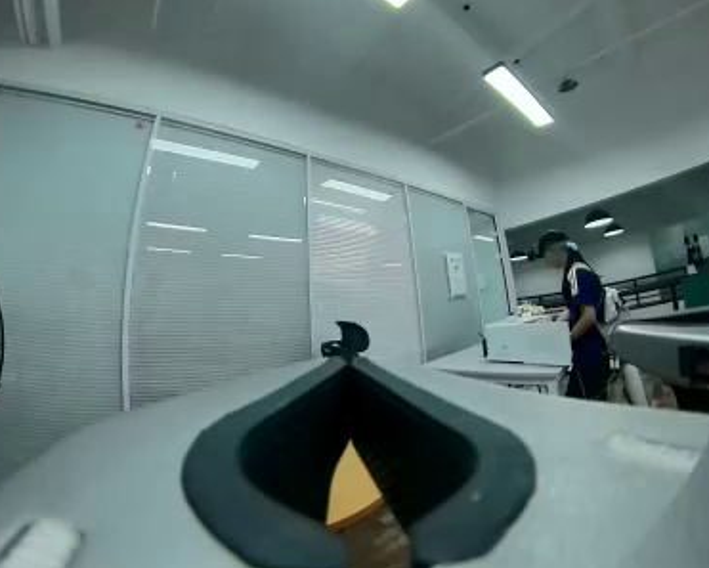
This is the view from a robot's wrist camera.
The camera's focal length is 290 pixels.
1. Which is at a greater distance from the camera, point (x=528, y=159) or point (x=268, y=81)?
Point (x=528, y=159).
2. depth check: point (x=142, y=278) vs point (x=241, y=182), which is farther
Point (x=241, y=182).
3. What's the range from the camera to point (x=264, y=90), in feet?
5.6ft.
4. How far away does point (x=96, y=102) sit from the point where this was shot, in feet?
3.4ft.
